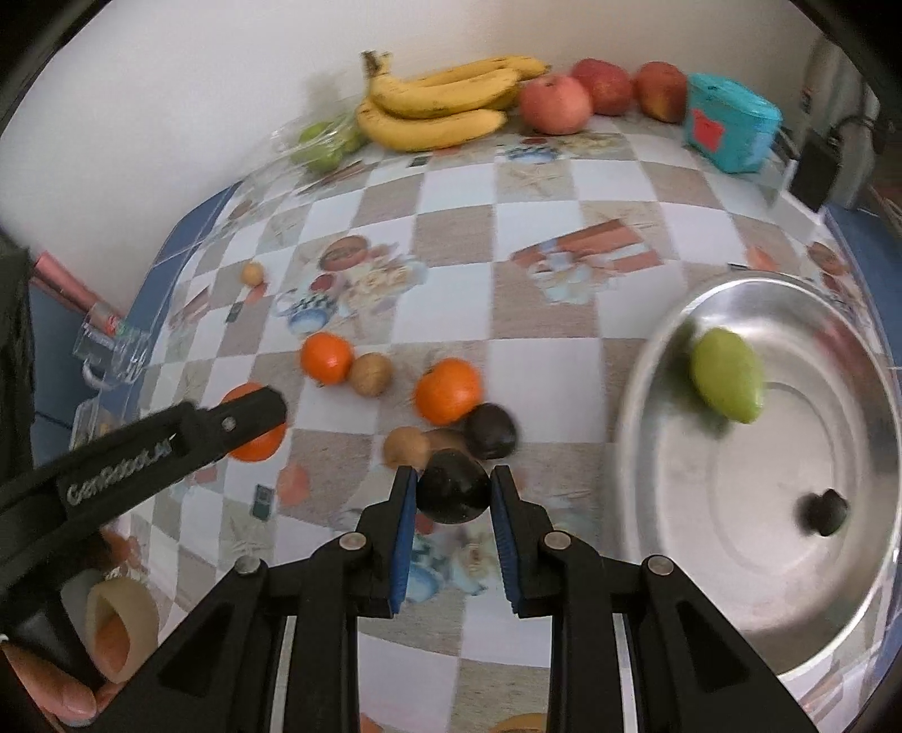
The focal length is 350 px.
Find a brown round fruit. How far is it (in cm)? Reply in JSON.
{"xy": [371, 370], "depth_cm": 19.4}
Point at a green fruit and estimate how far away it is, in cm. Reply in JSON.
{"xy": [728, 372], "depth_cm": 12.6}
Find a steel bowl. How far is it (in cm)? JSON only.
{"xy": [712, 492], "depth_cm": 13.5}
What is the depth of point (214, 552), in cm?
20.4
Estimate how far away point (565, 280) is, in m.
0.201
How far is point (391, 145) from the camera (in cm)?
29.9
